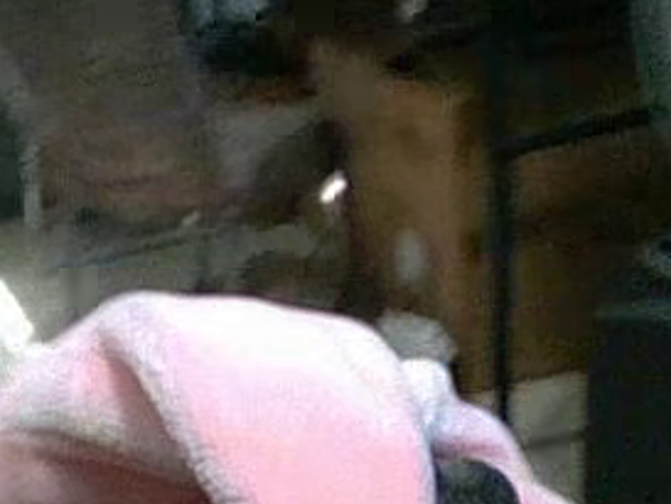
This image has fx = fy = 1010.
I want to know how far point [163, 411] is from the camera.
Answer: 8.0 centimeters.
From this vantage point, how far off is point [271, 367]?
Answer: 8.2 centimeters.
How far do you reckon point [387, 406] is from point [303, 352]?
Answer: 0.9 centimeters.
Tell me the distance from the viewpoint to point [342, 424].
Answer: 7.8 centimeters.
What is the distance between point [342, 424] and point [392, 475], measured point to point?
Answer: 0.6 centimeters.
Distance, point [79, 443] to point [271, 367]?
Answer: 2.3 centimeters.
